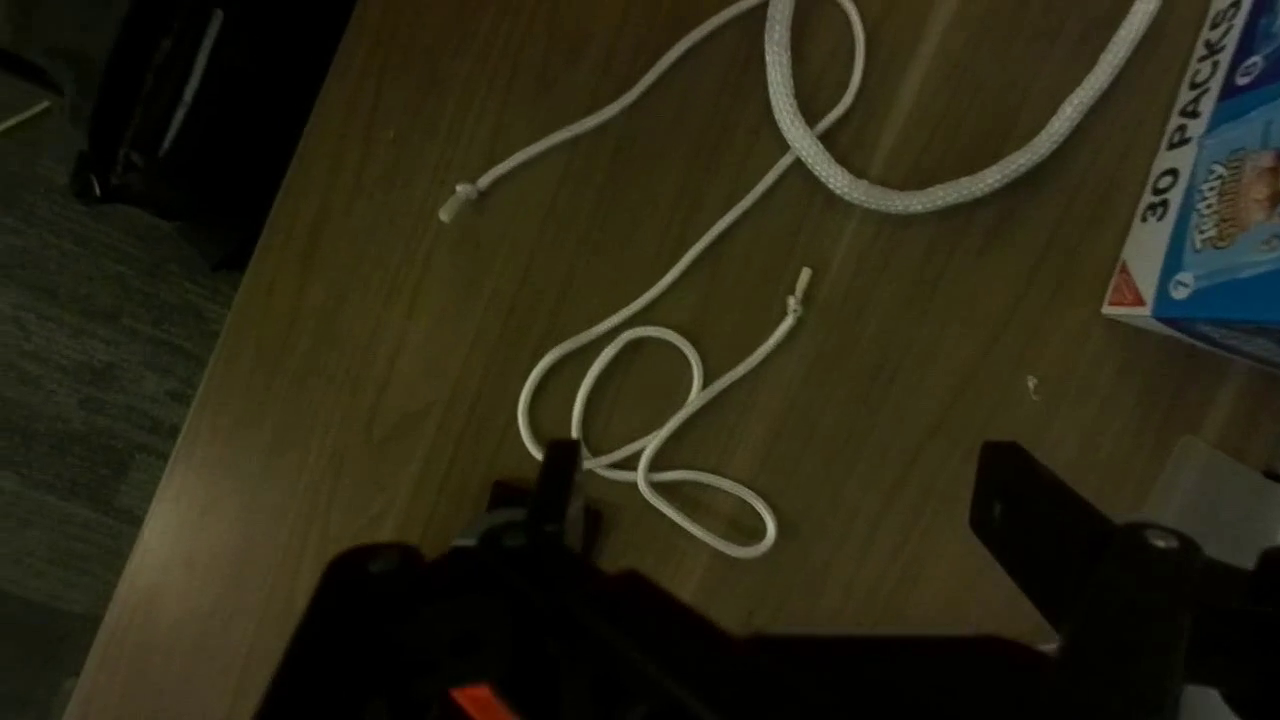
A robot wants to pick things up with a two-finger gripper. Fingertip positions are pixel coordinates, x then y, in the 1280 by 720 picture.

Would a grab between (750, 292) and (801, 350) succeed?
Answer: No

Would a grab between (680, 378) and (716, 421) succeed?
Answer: Yes

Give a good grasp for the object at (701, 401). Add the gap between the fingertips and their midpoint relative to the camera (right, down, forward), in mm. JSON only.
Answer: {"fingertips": [[667, 383], [706, 434]], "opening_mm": 38, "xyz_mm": [26, 26, 423]}

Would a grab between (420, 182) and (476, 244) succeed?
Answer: Yes

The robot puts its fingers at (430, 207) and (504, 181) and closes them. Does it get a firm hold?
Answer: No

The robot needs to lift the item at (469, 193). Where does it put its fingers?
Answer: [[428, 163], [494, 236]]

